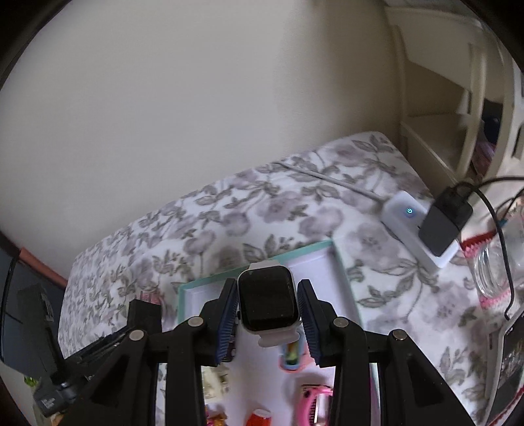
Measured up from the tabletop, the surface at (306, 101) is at 9 cm.
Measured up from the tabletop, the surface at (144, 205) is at 2 cm.
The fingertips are 13 cm off the tabletop.
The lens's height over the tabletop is 25 cm.
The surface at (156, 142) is 15 cm above the tabletop.
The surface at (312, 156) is 0 cm above the tabletop.
